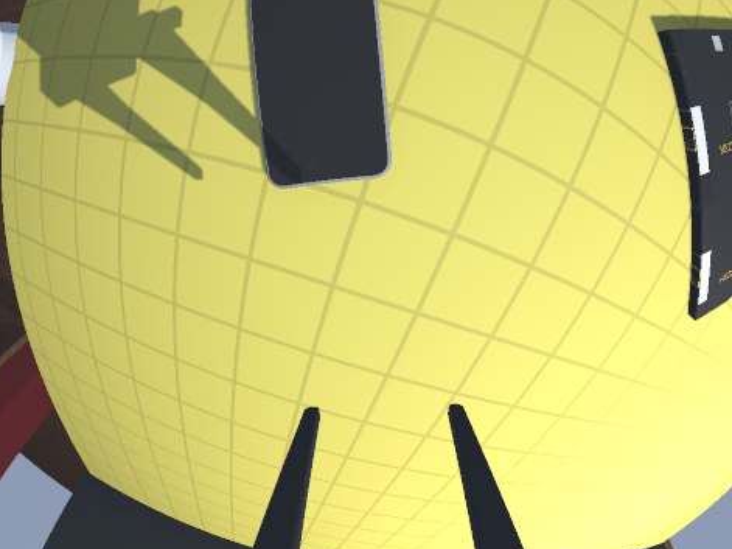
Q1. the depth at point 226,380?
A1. It's 25.5 centimetres away.

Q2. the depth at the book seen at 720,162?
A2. It's 13.4 centimetres away.

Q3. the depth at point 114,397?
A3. It's 29.0 centimetres away.

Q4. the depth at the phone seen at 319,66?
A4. It's 15.2 centimetres away.

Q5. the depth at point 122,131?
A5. It's 17.6 centimetres away.

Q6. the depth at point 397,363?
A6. It's 23.4 centimetres away.

